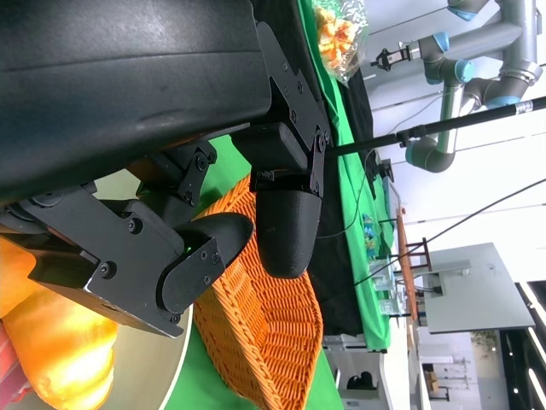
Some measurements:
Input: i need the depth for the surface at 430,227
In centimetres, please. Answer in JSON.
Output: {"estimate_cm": 208.8}
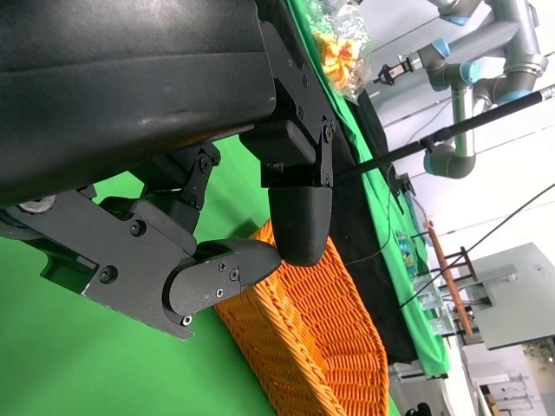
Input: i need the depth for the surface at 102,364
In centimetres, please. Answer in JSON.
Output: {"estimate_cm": 22.8}
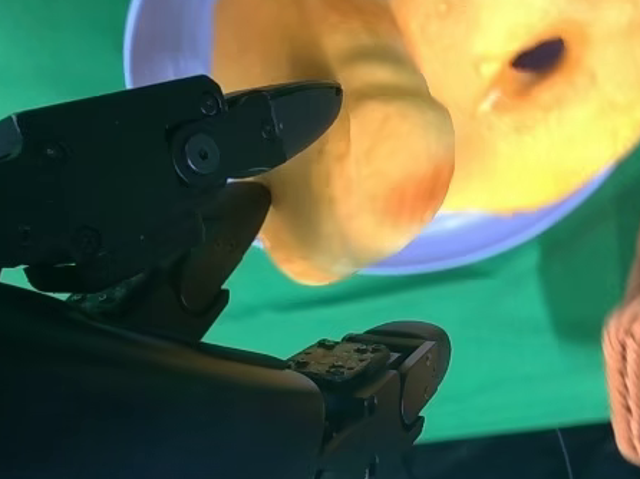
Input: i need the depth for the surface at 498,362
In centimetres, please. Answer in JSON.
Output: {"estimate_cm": 40.5}
